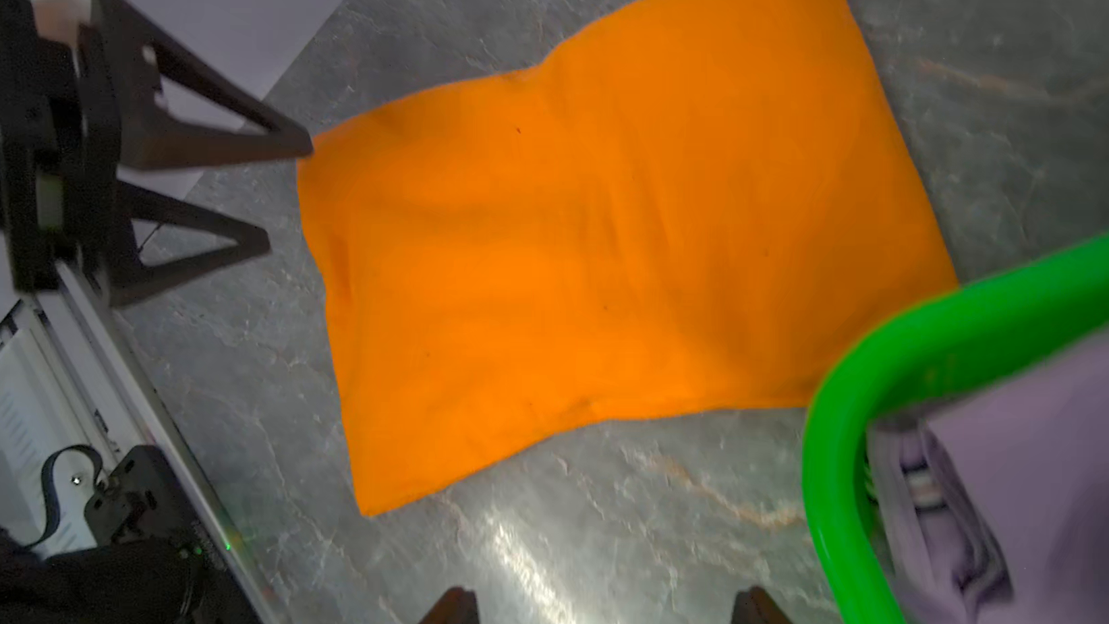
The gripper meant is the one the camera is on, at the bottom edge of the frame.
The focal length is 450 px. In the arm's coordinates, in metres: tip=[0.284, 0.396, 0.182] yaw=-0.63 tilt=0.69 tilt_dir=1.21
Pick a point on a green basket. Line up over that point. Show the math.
Green basket: at (855, 524)
Spot straight below the gripper: (660, 523)
Offset right in the picture: about 0.071 m
Offset up in the picture: about 0.013 m
Picture right, in the arm's axes = (cos(yaw), sin(yaw)) = (cos(-0.63), sin(-0.63)) = (0.808, -0.589)
Picture up, in the arm's axes = (-sin(yaw), cos(yaw)) = (0.589, 0.808)
Move = offset right * picture right + offset up * picture up = 0.071 * (0.808, -0.589) + 0.013 * (0.589, 0.808) = (0.065, -0.031) m
New position = tip + move = (0.284, 0.396) + (0.065, -0.031) = (0.349, 0.365) m
Distance to move = sqrt(0.065^2 + (-0.031)^2) = 0.072 m
Already lined up (within 0.02 m)? 0.072 >= 0.02, so no
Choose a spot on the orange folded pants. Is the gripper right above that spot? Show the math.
Orange folded pants: at (601, 245)
Spot straight below the gripper: (660, 523)
Offset right in the picture: about -0.030 m
Offset up in the picture: about 0.148 m
Picture right, in the arm's axes = (cos(yaw), sin(yaw)) = (cos(-0.63), sin(-0.63)) = (0.808, -0.589)
Picture up, in the arm's axes = (-sin(yaw), cos(yaw)) = (0.589, 0.808)
Move = offset right * picture right + offset up * picture up = -0.030 * (0.808, -0.589) + 0.148 * (0.589, 0.808) = (0.063, 0.137) m
New position = tip + move = (0.284, 0.396) + (0.063, 0.137) = (0.347, 0.533) m
Distance to move = sqrt(0.063^2 + 0.137^2) = 0.151 m
Lined up (within 0.02 m)? 0.151 >= 0.02, so no
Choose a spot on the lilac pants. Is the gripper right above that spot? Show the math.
Lilac pants: at (1084, 524)
Spot straight below the gripper: (660, 523)
Offset right in the picture: about 0.142 m
Offset up in the picture: about 0.014 m
Picture right, in the arm's axes = (cos(yaw), sin(yaw)) = (cos(-0.63), sin(-0.63)) = (0.808, -0.589)
Picture up, in the arm's axes = (-sin(yaw), cos(yaw)) = (0.589, 0.808)
Move = offset right * picture right + offset up * picture up = 0.142 * (0.808, -0.589) + 0.014 * (0.589, 0.808) = (0.123, -0.072) m
New position = tip + move = (0.284, 0.396) + (0.123, -0.072) = (0.407, 0.324) m
Distance to move = sqrt(0.123^2 + (-0.072)^2) = 0.143 m
Lined up (within 0.02 m)? 0.143 >= 0.02, so no
